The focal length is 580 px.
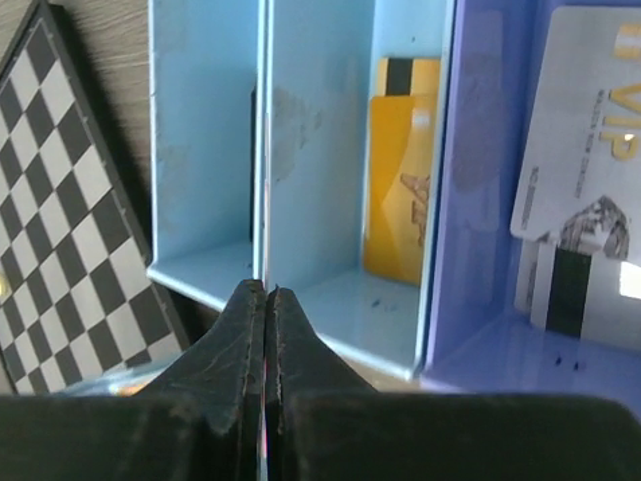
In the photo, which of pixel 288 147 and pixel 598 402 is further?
pixel 288 147

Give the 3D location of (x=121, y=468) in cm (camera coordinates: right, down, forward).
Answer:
(-1.1, 1.2, 3.1)

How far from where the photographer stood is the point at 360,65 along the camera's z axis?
0.260 metres

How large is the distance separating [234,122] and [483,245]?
13.8cm

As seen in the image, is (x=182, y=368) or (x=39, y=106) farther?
(x=39, y=106)

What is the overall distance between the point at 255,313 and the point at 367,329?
12.2cm

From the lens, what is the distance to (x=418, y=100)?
25.4 centimetres

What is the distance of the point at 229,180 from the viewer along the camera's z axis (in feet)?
0.963

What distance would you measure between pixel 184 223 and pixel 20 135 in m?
0.252

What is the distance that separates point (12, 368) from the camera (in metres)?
0.552

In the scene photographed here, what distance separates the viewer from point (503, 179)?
222 mm

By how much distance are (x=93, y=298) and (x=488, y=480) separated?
17.35 inches

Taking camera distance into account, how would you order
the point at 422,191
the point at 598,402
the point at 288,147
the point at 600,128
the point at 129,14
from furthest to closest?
the point at 129,14 → the point at 422,191 → the point at 288,147 → the point at 600,128 → the point at 598,402

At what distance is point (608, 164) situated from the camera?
8.27 inches

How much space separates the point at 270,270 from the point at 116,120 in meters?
0.226

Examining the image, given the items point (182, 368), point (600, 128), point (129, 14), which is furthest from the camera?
point (129, 14)

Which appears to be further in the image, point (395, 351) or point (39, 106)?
point (39, 106)

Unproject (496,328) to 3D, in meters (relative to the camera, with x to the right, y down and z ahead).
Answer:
(0.070, 0.035, 0.239)

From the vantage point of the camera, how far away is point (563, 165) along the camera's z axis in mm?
218

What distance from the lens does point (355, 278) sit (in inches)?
11.02

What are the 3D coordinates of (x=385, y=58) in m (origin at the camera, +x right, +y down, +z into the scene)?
(0.028, -0.081, 0.260)

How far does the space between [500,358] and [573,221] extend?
0.188ft

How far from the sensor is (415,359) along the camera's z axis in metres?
0.205
